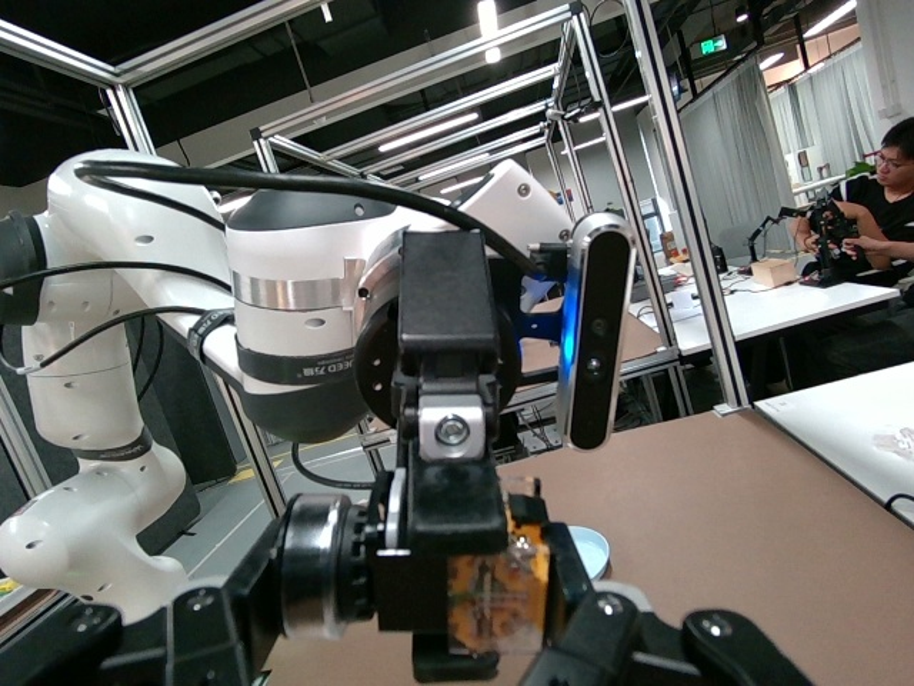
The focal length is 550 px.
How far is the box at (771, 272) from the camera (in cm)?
233.4
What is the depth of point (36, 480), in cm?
151.5
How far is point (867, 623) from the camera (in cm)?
60.0
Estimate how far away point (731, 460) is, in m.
1.031
